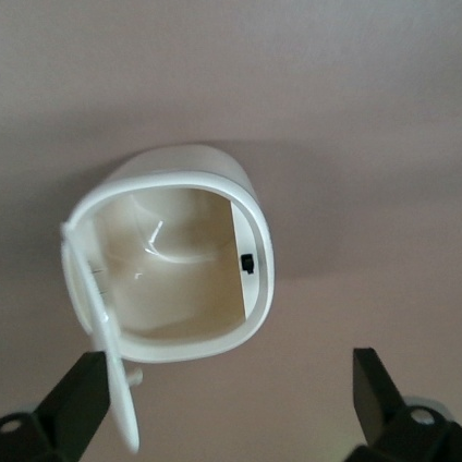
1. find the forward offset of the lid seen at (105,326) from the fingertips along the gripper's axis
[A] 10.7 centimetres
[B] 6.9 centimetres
[A]
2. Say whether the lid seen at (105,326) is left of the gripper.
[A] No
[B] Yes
[B]
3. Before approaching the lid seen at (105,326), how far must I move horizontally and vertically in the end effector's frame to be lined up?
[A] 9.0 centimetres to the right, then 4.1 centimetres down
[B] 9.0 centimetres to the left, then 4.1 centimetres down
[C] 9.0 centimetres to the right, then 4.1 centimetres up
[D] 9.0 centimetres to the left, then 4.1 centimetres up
[B]
